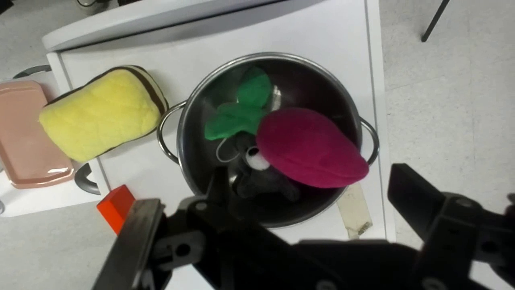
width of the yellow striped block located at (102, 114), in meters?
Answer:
Probably around 0.046 m.
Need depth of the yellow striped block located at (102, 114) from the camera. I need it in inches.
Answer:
About 7.7 in from the camera.
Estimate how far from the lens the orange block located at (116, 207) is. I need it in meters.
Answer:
About 0.243 m from the camera.
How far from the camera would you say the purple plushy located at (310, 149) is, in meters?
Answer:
Its depth is about 0.175 m.
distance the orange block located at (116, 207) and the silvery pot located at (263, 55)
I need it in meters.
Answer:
My estimate is 0.172 m.
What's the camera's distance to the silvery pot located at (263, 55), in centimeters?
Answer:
Estimated at 17.9 cm.
